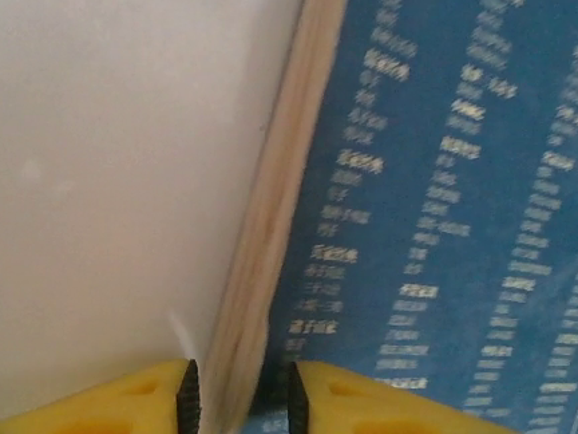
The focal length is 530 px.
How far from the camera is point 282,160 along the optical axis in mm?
92

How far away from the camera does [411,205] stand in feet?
0.346

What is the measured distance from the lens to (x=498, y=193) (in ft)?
0.389

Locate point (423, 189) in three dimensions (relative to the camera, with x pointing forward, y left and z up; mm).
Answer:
(106, -26, 5)

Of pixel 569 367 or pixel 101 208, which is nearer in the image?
pixel 101 208

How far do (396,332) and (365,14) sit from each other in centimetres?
6.2

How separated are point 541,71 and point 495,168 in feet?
0.075

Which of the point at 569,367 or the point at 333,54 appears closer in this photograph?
the point at 333,54

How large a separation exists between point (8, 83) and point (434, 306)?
9.0cm

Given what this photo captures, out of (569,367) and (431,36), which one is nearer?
(431,36)

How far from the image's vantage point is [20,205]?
0.077 meters

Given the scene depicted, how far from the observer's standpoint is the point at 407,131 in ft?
0.329

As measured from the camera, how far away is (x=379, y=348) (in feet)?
0.356

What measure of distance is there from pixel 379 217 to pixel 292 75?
31 millimetres

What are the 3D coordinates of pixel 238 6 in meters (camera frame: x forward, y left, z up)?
(0.088, 0.009, 0.036)

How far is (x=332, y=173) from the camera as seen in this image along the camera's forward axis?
0.093 m

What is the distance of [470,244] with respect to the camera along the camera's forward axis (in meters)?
0.117

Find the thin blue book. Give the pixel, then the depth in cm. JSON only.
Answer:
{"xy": [479, 204], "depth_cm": 11.6}
